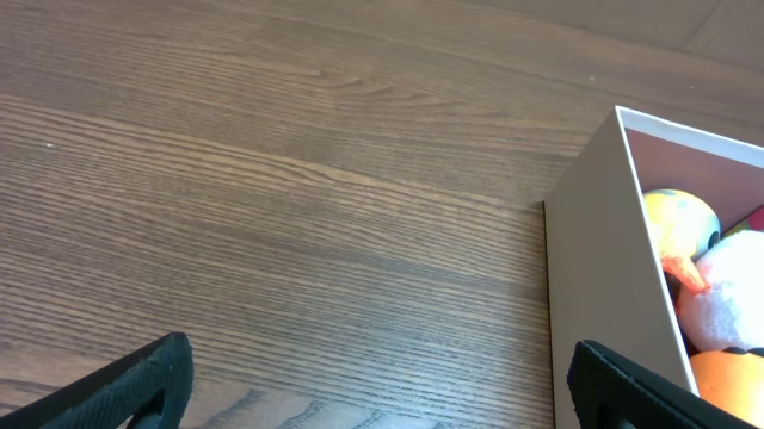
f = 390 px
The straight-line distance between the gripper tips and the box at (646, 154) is 25 cm.
